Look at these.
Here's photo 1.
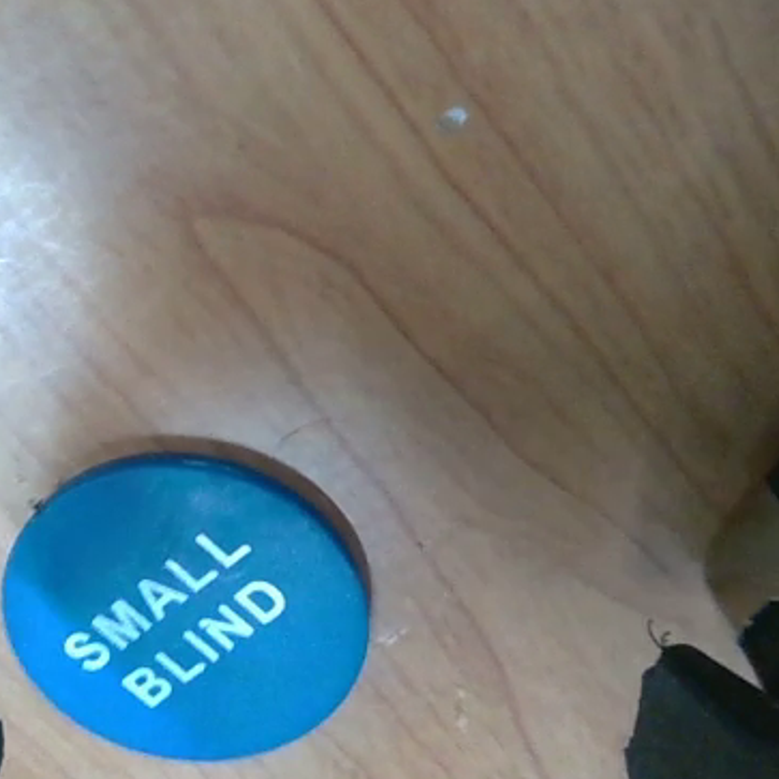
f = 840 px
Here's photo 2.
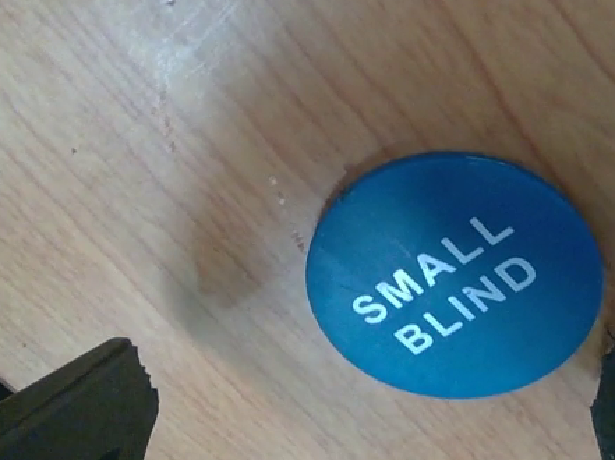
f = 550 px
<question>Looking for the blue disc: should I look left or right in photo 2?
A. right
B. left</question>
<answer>A</answer>
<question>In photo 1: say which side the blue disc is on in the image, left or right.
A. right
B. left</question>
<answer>B</answer>
